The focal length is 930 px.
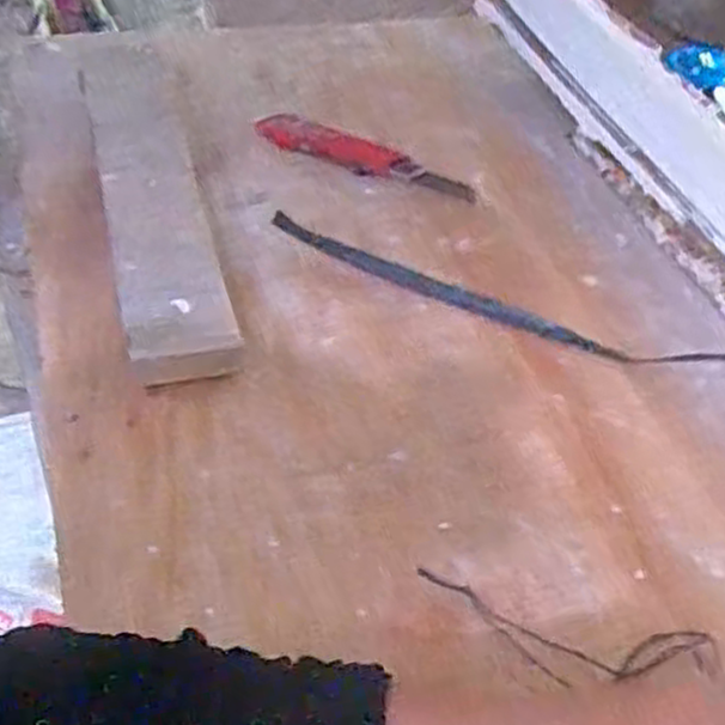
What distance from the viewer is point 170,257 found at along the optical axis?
1.934 ft

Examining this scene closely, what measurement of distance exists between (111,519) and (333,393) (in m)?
0.151

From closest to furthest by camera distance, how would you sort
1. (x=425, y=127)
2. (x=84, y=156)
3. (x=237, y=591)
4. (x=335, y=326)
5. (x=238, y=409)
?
(x=237, y=591) → (x=238, y=409) → (x=335, y=326) → (x=84, y=156) → (x=425, y=127)

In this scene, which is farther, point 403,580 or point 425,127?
point 425,127

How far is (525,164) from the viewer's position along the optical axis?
2.533 ft

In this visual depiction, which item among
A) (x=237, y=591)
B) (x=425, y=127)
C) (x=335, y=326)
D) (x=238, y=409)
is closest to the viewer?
(x=237, y=591)

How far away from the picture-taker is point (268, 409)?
539mm

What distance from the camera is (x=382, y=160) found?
2.354ft

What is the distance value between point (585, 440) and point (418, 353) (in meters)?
0.115

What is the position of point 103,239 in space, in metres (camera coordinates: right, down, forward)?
(-0.178, -0.084, 0.641)

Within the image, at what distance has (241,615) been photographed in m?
0.451

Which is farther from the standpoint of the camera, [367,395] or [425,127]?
[425,127]

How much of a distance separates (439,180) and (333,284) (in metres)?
0.138

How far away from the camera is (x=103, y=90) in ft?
2.455

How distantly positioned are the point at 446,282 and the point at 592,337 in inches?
4.23

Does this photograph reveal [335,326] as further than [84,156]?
No

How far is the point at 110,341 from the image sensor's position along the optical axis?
56.2 cm

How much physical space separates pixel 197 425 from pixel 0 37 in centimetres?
160.6

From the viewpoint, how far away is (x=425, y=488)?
51.1 centimetres

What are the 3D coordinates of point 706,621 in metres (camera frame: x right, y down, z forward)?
(0.175, 0.132, 0.466)

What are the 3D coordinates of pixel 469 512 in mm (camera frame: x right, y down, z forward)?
(58, 82, 501)

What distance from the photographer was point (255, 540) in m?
0.476

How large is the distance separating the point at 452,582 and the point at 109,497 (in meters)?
0.187
